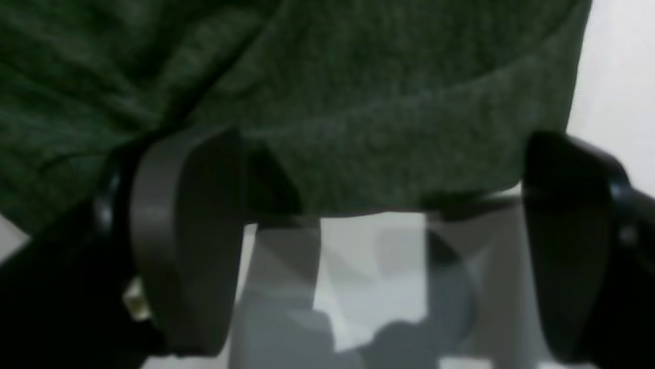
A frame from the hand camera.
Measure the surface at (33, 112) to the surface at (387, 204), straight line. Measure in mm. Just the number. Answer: 111
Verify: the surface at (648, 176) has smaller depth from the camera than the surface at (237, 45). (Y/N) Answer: Y.
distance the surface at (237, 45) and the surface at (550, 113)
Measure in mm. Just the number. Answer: 82
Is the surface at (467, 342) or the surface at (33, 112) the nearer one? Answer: surface at (467, 342)
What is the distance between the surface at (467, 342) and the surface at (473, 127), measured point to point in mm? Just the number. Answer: 56
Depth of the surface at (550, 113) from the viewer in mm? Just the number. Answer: 120
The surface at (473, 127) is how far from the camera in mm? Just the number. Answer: 125
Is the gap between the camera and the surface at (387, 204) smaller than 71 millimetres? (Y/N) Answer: N.
